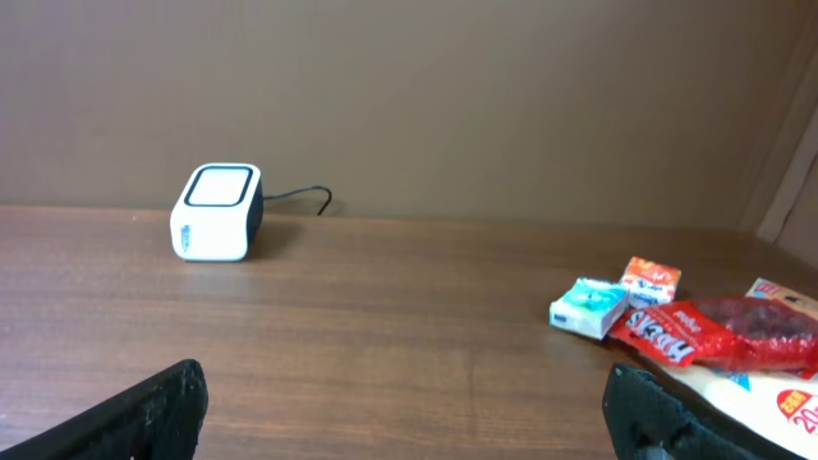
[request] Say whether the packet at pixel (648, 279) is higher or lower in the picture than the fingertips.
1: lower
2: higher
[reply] 2: higher
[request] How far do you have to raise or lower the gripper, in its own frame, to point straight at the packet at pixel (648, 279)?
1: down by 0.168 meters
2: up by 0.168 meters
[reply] 1: down by 0.168 meters
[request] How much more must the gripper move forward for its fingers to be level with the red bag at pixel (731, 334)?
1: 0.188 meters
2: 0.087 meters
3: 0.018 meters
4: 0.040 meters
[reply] 1: 0.188 meters
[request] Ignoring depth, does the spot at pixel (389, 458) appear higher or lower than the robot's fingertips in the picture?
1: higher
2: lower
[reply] 2: lower
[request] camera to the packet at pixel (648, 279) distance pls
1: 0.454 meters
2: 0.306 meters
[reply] 1: 0.454 meters
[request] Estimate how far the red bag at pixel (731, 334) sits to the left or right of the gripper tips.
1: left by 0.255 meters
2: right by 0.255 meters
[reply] 2: right by 0.255 meters
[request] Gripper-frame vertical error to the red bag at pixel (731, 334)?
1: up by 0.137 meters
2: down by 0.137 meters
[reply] 2: down by 0.137 meters
